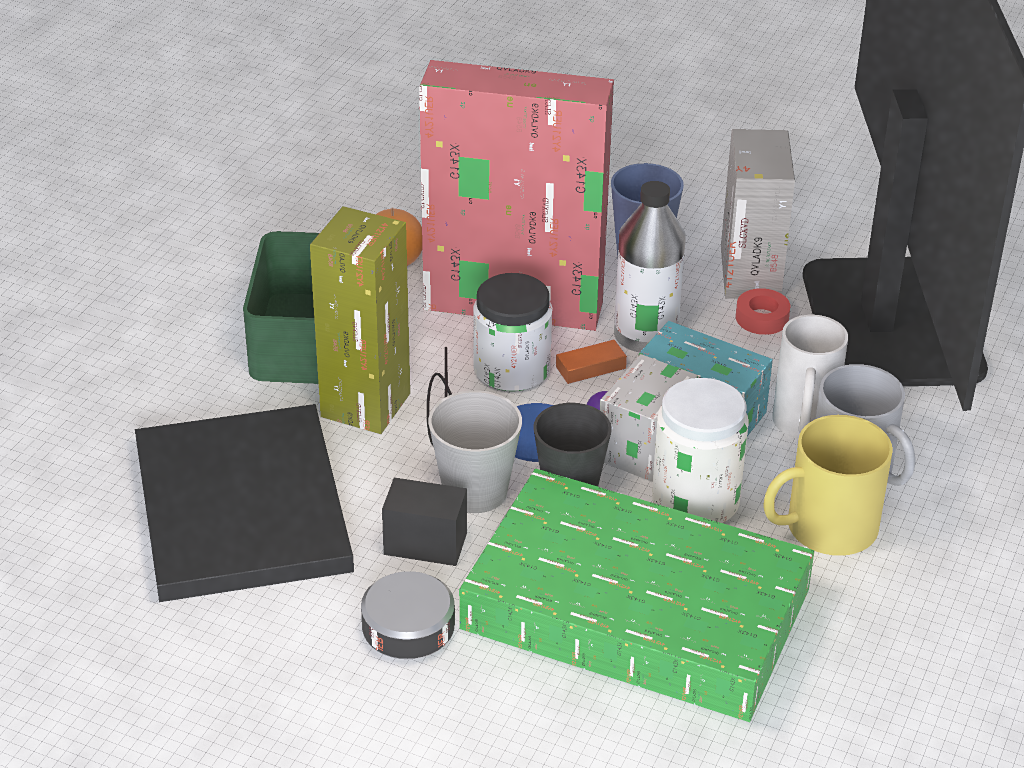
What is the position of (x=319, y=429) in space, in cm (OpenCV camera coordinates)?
(-19.3, 4.6, 207.5)

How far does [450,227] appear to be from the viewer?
86.09 inches

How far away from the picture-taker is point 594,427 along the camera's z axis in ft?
6.627

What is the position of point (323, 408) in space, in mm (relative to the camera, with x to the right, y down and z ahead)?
(-193, 25, 2114)

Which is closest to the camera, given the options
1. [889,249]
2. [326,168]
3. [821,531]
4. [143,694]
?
[143,694]

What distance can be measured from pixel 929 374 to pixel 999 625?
1.159ft

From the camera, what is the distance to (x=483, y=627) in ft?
6.171

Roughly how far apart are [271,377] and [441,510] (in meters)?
0.322

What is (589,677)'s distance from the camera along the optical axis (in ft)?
6.078

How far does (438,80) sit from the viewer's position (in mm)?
2090

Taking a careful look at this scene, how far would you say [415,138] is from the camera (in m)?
2.529

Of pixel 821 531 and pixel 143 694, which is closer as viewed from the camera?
pixel 143 694

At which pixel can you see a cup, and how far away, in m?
(476, 431), 2.037 m

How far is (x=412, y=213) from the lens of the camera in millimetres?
2406

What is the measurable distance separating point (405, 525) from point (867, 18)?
83.3 cm

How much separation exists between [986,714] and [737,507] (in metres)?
0.323

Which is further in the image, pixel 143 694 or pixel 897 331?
pixel 897 331

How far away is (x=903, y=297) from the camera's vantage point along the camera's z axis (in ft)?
7.467
